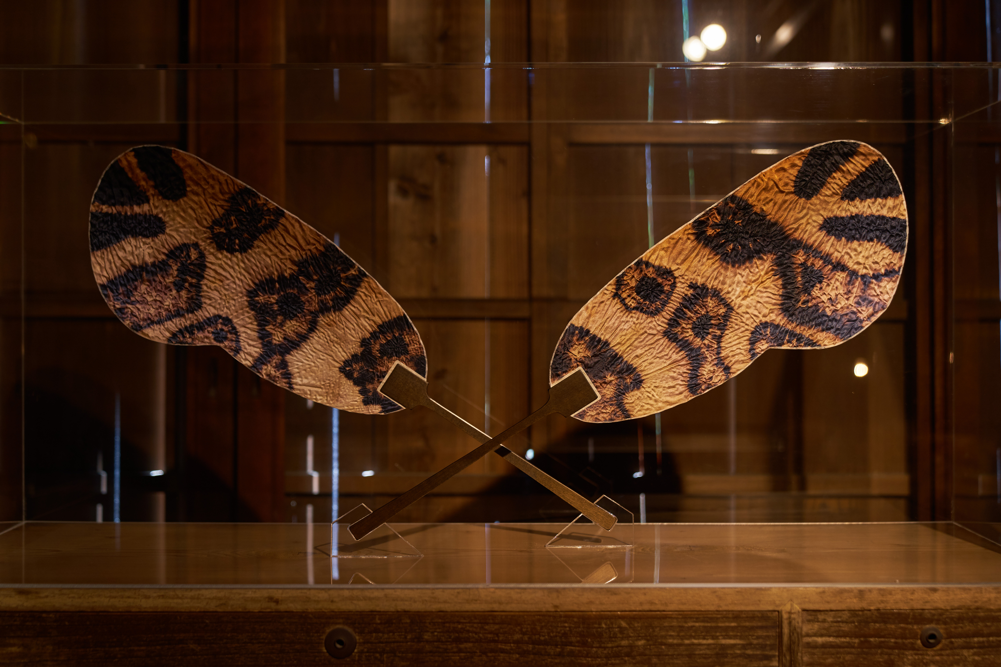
Euclidean distance the acrylic display stand @ column 368, row 552 to the shibori fan @ column 732, row 289:
32.8 centimeters
the shibori fan @ column 732, row 289 depth from viewpoint:
55.6 centimeters
Euclidean the flat wooden handle @ column 558, row 402–the spot at pixel column 4, row 188:
46.7 centimeters
the flat wooden handle @ column 558, row 402 camera distance:
54.5 centimeters
distance the spot at pixel column 556, row 34 to the spot at pixel column 484, row 8:
6.5 centimeters
estimated depth of the acrylic display stand @ column 368, row 552:
52.7 centimeters
camera range to the spot at pixel column 405, row 252:
60.8 centimeters
